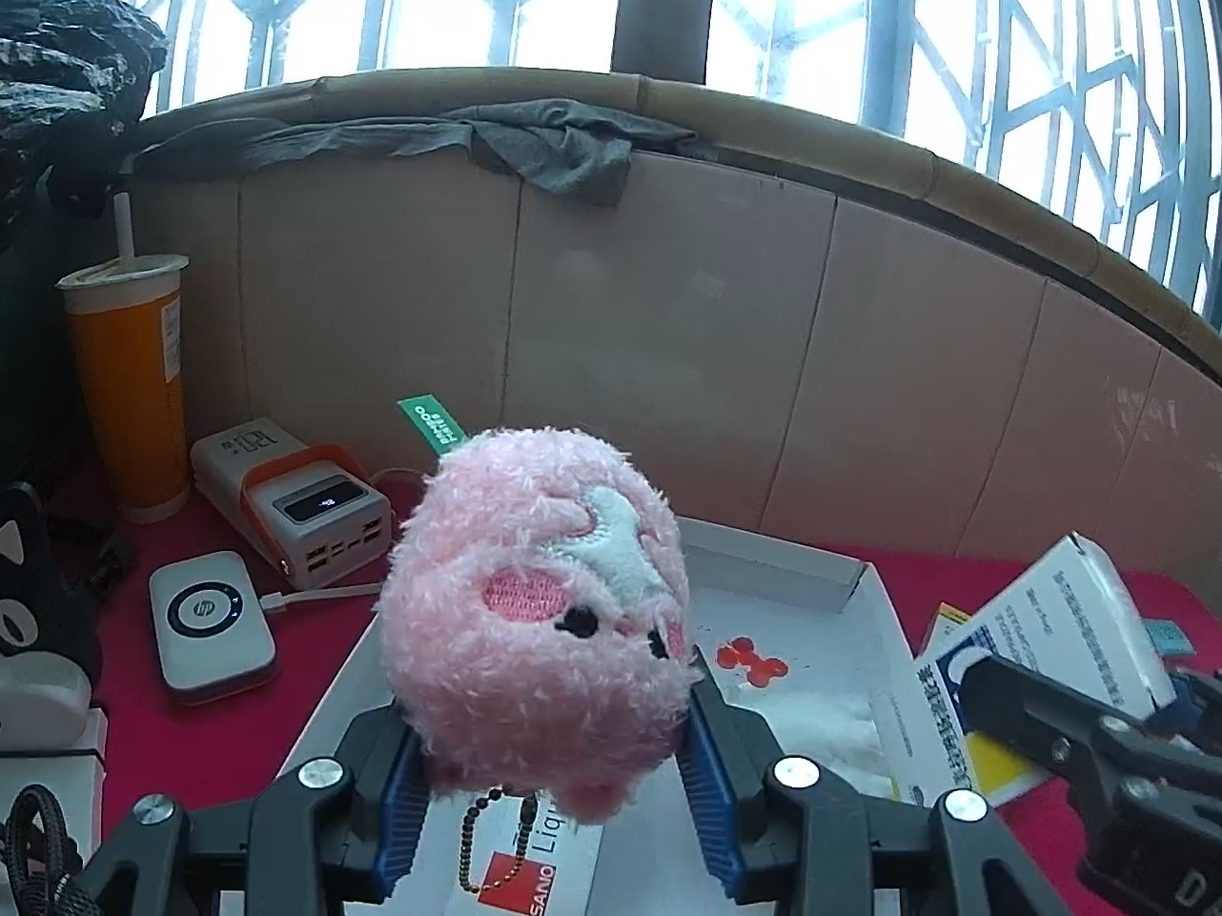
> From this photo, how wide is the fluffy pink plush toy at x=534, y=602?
5.2 cm
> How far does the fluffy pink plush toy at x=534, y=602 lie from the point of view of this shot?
8.8 cm
